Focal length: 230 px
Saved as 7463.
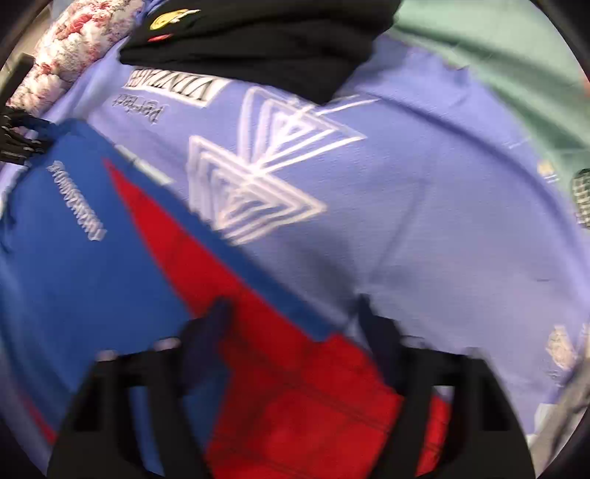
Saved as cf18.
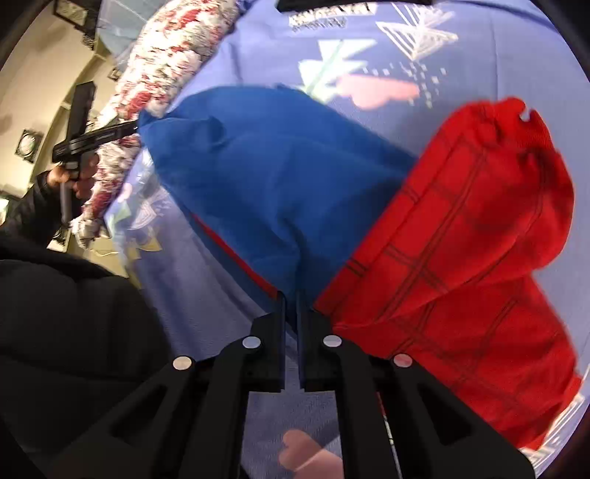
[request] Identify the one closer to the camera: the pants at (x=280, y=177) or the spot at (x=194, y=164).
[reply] Looks like the pants at (x=280, y=177).
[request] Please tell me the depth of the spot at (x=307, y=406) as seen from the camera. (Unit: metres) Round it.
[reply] I'd say 0.14 m.
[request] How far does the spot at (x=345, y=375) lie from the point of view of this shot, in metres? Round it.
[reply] Depth: 0.06 m.
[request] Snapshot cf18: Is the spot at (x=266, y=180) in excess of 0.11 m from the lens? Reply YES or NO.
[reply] YES.
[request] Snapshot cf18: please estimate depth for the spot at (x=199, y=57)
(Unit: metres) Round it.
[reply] I'd say 0.40 m.
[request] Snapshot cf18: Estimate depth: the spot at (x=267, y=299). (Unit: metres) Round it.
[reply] Depth: 0.17 m.
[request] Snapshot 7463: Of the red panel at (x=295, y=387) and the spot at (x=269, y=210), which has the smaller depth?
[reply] The red panel at (x=295, y=387) is nearer.
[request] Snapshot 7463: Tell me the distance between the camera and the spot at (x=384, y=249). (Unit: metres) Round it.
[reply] Around 0.14 m.
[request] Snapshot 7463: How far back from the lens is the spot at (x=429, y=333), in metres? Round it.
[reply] It's roughly 0.13 m from the lens.
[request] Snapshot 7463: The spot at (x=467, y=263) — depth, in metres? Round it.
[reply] 0.14 m or so.
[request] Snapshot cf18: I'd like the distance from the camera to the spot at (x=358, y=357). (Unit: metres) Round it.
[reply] Depth: 0.07 m.
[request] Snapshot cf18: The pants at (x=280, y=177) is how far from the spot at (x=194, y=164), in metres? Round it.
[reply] About 0.10 m.
